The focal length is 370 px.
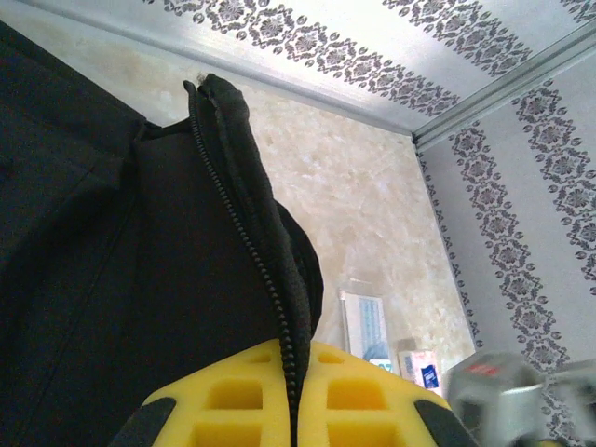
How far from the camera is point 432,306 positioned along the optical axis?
60.0cm

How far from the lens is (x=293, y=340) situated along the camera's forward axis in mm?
79

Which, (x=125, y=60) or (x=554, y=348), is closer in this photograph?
(x=125, y=60)

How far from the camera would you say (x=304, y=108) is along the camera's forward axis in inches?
22.59

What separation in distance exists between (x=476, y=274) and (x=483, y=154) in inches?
9.39

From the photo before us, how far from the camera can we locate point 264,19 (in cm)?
46.1

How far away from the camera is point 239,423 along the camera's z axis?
2.33 inches

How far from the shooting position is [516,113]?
2.216ft

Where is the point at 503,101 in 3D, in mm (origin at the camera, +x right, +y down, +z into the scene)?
(401, -238, 687)

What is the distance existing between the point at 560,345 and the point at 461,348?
168mm

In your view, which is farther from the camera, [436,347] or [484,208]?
[484,208]

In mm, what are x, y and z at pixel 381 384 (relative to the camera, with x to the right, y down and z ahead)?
(17, 30, 69)

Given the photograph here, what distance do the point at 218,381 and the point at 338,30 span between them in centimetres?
52.9

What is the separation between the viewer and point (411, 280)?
1.929 feet

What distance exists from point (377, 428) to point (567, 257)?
2.319ft

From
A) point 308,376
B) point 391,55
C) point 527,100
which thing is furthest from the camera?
point 527,100

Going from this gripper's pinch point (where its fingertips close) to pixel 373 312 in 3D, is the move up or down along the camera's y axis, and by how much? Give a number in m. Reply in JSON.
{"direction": "down", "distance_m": 0.085}

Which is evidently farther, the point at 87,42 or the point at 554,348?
the point at 554,348

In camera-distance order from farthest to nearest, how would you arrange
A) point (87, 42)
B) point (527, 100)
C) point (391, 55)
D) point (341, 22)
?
point (527, 100)
point (391, 55)
point (341, 22)
point (87, 42)

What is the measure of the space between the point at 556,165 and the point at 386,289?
1.251ft

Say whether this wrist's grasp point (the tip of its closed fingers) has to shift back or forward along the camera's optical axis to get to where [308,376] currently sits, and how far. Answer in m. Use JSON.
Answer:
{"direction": "back", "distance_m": 0.022}

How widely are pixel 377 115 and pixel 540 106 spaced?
28.3cm

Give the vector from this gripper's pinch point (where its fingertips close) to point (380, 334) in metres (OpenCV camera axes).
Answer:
(0.121, 0.115, 0.410)

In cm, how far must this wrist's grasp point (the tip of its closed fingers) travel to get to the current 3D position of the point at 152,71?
42.9

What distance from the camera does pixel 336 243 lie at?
513mm

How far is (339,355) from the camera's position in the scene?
81mm

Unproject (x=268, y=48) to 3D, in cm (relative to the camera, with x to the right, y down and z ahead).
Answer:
(-3.2, -24.8, 50.9)
